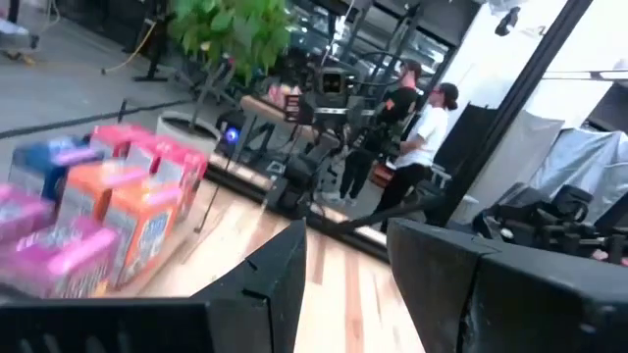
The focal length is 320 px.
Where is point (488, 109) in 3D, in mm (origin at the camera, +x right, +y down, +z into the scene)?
(1780, -731, 3279)

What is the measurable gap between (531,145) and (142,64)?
14.658ft

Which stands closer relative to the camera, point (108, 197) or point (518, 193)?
point (108, 197)

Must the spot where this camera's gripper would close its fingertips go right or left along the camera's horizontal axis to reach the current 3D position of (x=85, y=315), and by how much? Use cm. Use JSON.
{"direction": "left", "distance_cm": 3.6}

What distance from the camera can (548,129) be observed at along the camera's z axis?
7.776ft

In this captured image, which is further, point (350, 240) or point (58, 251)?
point (350, 240)

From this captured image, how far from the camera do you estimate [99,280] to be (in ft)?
0.913

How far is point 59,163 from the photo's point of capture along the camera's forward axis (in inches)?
13.37

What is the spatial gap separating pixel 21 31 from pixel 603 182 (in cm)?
466.8

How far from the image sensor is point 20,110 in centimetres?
222.2

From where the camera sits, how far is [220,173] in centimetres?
83.3

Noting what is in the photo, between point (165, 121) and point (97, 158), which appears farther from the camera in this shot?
point (165, 121)

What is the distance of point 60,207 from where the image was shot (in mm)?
335

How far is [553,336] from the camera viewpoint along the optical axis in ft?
0.125

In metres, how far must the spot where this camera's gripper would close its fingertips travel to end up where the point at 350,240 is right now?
0.769

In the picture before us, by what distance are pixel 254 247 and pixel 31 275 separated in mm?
443

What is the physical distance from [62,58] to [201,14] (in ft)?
13.462

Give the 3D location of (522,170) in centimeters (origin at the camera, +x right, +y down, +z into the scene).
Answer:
(158.5, -7.3, 242.8)

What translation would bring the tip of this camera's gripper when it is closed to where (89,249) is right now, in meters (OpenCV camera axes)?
(-0.194, 0.038, 0.145)

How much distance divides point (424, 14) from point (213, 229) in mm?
3807

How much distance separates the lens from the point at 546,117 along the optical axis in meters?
2.474

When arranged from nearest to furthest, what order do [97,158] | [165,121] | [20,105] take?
1. [97,158]
2. [165,121]
3. [20,105]

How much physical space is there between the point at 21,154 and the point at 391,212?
2.455 ft

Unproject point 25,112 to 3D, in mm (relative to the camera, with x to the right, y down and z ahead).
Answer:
(-2070, -478, 2228)

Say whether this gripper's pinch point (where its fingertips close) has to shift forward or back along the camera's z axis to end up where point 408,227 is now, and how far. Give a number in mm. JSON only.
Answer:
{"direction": "back", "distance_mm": 22}

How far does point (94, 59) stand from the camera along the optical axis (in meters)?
3.864

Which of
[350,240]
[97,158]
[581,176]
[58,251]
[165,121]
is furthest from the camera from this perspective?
[581,176]
